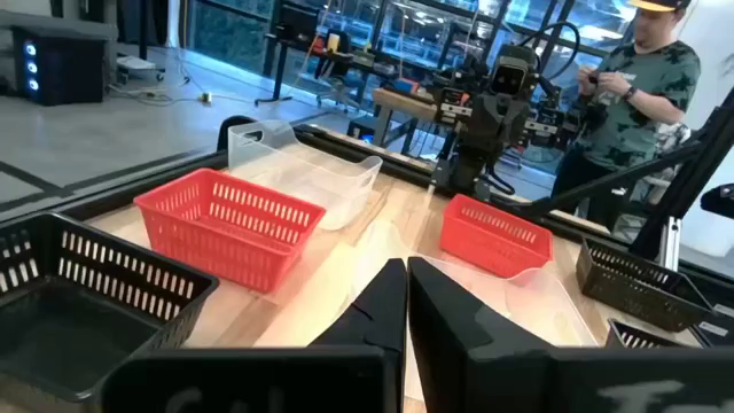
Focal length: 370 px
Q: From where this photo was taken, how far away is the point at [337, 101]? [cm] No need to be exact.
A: 442cm
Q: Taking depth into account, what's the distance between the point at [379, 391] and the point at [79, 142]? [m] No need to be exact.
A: 3.15m
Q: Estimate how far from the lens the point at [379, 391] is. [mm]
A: 36mm
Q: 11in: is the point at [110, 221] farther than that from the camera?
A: Yes
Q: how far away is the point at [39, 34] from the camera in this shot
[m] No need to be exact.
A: 2.64m
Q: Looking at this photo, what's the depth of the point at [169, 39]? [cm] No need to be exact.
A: 475cm
